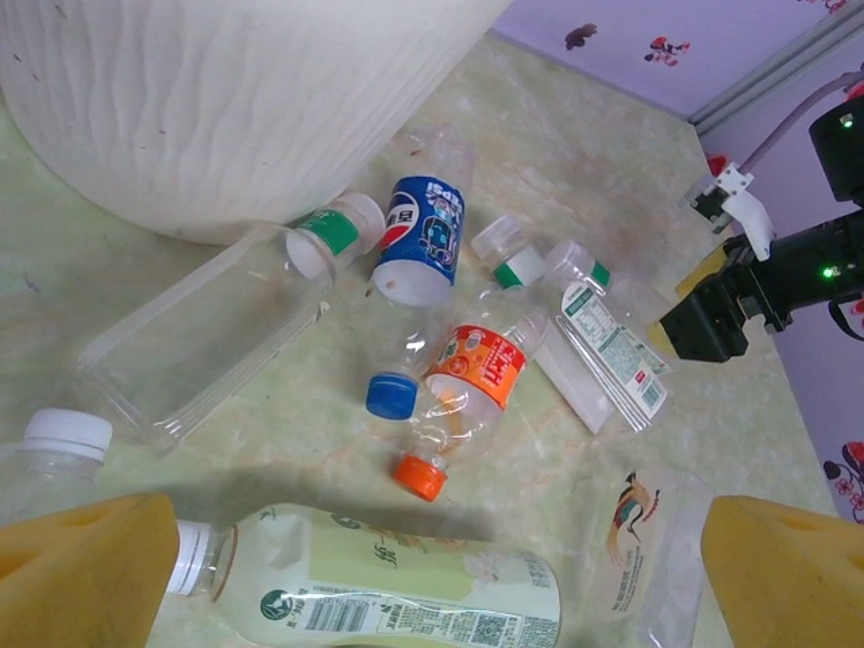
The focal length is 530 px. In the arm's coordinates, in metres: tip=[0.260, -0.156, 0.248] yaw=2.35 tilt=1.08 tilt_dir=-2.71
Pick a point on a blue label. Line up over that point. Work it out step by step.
Blue label: pixel (427, 208)
Going straight down, the gripper lands at: (216, 546)
Gap right in the image ≈ 0.095 m
Gap up in the image ≈ 0.221 m
Image right, in the arm's axes = (cos(yaw), sin(yaw)) = (cos(2.35), sin(2.35)) = (-0.703, 0.711)
Image up, in the arm's axes = (-sin(yaw), cos(yaw)) = (-0.711, -0.703)
Move = gap right × image right + gap up × image up = 0.095 × (-0.703, 0.711) + 0.221 × (-0.711, -0.703) = (-0.224, -0.088) m
New position = tip + move = (0.260, -0.156) + (-0.224, -0.088) = (0.036, -0.244) m
Distance to move = √((-0.224)² + (-0.088)²) = 0.241 m
Lined up before moving (within 0.02 m)? 0.241 ≥ 0.02, so no
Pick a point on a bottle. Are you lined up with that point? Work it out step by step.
Bottle: pixel (181, 354)
Going straight down, the gripper lands at: (216, 546)
Gap right in the image ≈ -0.031 m
Gap up in the image ≈ 0.101 m
Image right, in the arm's axes = (cos(yaw), sin(yaw)) = (cos(2.35), sin(2.35)) = (-0.703, 0.711)
Image up, in the arm's axes = (-sin(yaw), cos(yaw)) = (-0.711, -0.703)
Move = gap right × image right + gap up × image up = -0.031 × (-0.703, 0.711) + 0.101 × (-0.711, -0.703) = (-0.050, -0.093) m
New position = tip + move = (0.260, -0.156) + (-0.050, -0.093) = (0.210, -0.249) m
Distance to move = √((-0.050)² + (-0.093)²) = 0.106 m
Lined up (within 0.02 m)? 0.106 ≥ 0.02, so no
